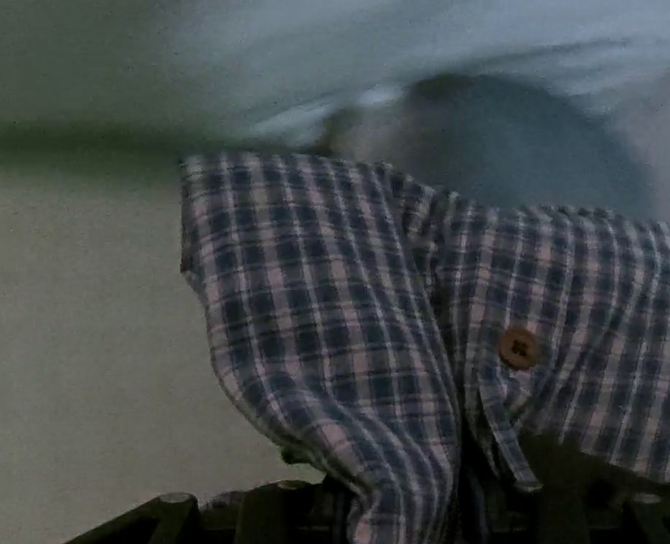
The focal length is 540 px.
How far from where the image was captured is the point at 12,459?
254 millimetres

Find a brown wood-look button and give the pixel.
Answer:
(518,347)

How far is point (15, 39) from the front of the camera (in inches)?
13.10

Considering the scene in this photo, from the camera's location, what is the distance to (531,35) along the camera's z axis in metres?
0.404

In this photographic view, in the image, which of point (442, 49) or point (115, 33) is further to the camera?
point (442, 49)

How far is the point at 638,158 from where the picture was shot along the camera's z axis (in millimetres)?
452

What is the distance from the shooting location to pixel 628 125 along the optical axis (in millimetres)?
462

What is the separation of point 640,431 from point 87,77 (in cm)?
44.8

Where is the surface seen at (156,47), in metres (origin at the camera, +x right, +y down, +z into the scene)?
(-0.143, -0.179, 0.383)

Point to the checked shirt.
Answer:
(342, 302)

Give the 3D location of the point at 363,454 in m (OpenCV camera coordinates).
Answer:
(0.005, 0.034, 0.097)

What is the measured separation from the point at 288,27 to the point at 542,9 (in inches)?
7.94

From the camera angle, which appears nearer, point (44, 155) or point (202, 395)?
point (202, 395)

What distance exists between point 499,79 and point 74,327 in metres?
0.388

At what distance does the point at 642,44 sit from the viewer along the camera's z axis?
1.285ft

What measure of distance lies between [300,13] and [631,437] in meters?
0.365

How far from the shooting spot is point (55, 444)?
27.4cm

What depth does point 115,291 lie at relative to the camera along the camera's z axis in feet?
1.201

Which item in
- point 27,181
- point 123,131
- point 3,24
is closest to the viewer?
point 3,24
